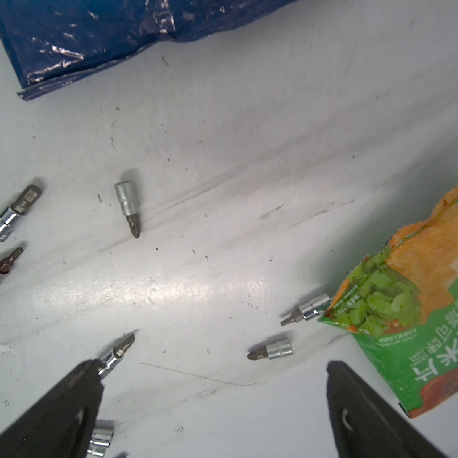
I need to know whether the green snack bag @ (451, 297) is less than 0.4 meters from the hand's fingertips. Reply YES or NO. YES.
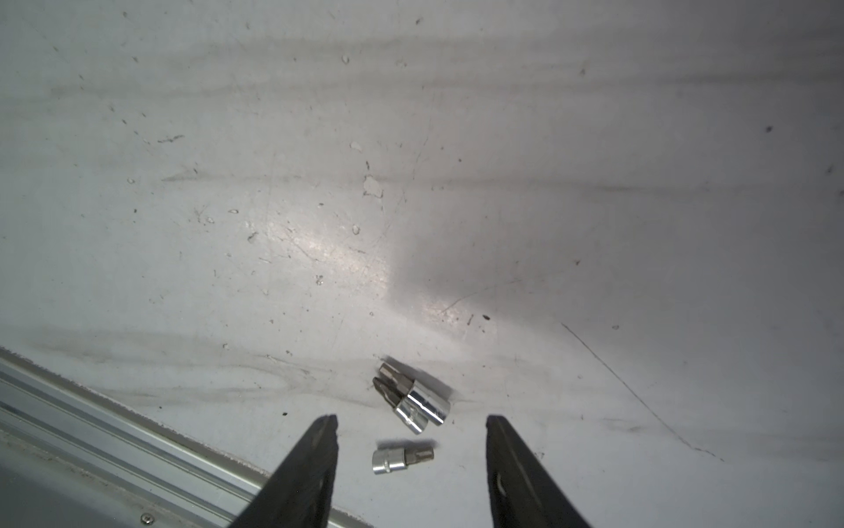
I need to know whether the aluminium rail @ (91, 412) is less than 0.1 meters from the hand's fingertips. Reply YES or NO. NO.
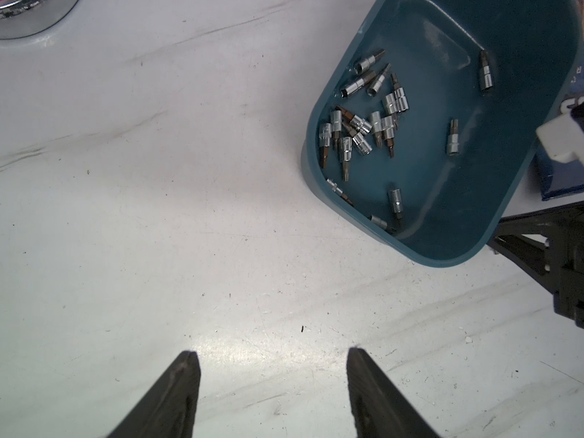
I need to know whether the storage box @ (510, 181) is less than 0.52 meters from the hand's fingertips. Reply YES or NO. YES.
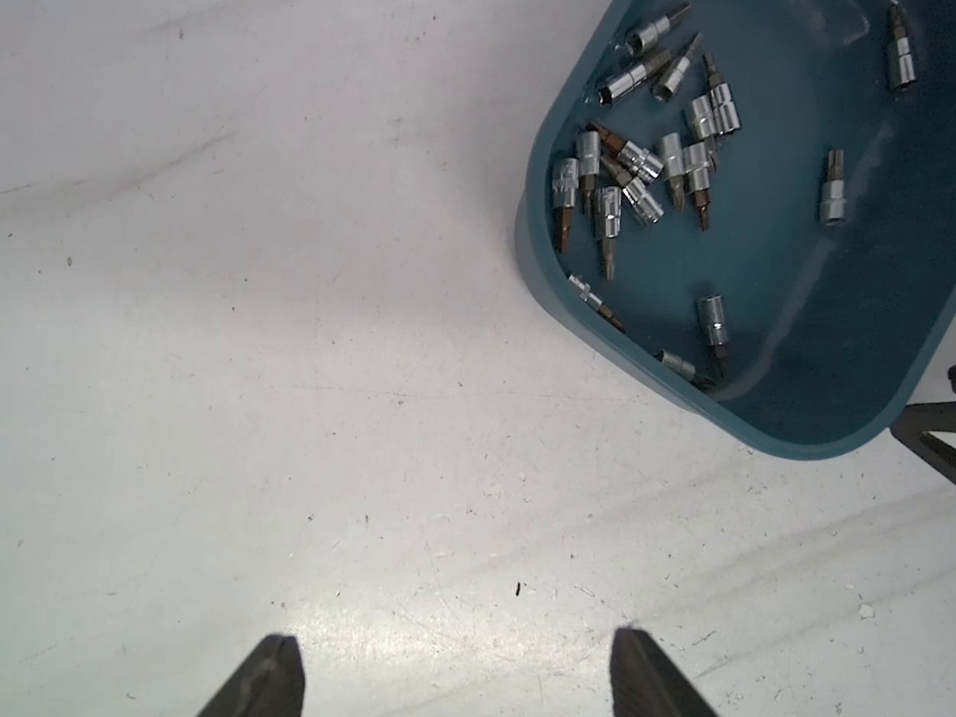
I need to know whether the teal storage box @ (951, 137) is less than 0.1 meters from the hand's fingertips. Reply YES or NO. NO.
